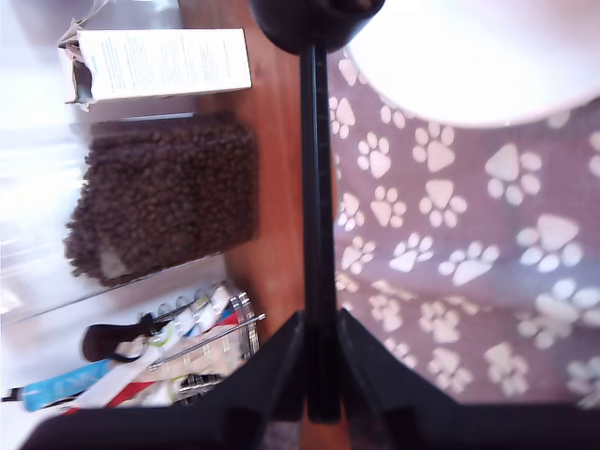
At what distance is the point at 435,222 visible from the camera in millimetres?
279

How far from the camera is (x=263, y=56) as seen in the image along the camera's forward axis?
1.277 feet

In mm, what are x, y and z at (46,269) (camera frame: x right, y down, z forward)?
(-269, 41, 442)

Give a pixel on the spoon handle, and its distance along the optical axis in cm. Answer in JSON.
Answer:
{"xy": [317, 187], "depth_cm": 12.6}

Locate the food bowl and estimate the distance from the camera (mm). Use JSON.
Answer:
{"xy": [478, 67], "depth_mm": 166}

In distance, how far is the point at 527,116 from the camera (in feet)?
0.481

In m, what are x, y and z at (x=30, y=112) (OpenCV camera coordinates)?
(-0.276, -0.118, 0.426)

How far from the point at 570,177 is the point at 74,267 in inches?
17.97

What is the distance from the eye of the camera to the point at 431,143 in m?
0.265

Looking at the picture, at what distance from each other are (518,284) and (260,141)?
11.38 inches

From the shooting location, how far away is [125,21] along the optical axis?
0.461 metres

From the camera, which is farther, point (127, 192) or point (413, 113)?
point (127, 192)

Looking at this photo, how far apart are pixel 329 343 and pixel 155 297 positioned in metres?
0.467

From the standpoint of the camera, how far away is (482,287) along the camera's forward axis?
24.0 centimetres

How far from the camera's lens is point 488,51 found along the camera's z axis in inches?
6.65

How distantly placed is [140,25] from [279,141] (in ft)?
0.747

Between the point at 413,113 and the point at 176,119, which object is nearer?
the point at 413,113

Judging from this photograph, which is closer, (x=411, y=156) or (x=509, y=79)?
(x=509, y=79)

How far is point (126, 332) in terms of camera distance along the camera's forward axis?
434 millimetres
